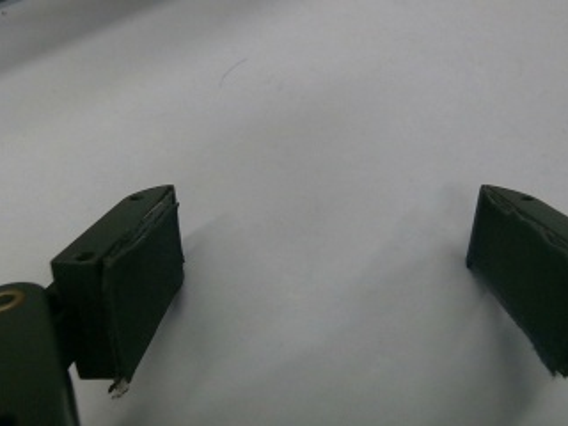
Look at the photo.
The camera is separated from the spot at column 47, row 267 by 106 mm.
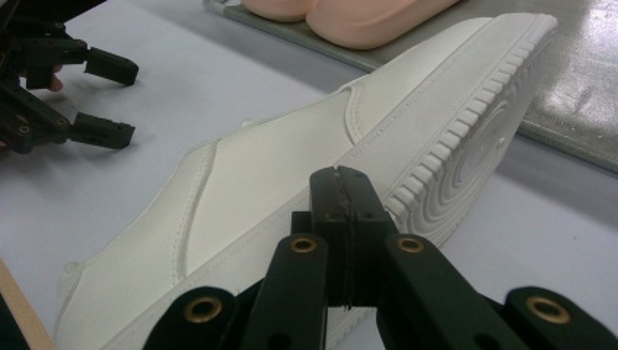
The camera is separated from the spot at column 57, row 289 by 199 mm.
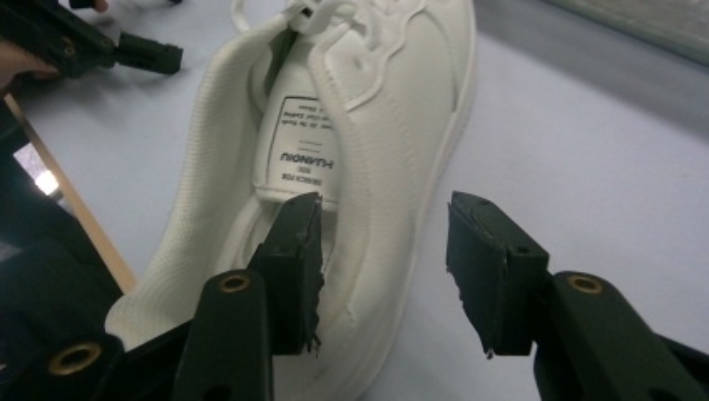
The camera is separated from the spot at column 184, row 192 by 131 mm.
